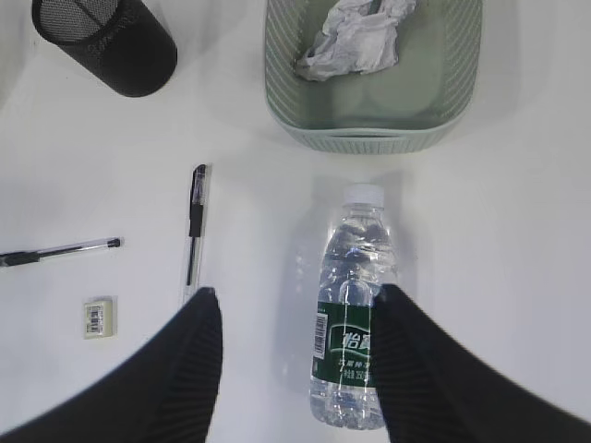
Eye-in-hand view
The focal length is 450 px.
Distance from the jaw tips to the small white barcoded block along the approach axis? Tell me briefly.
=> 23.5 centimeters along the approach axis.
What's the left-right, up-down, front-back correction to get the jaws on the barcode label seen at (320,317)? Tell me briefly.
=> That's 2.4 centimeters right, 14.2 centimeters down and 17.0 centimeters forward.
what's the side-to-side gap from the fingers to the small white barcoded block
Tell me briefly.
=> My estimate is 17.0 centimeters left.
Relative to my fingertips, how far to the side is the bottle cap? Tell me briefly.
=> Roughly 5.5 centimeters right.
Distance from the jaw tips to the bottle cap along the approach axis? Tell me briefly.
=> The bottle cap is 22.4 centimeters ahead.
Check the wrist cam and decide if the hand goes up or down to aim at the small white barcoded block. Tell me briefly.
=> Should be down.
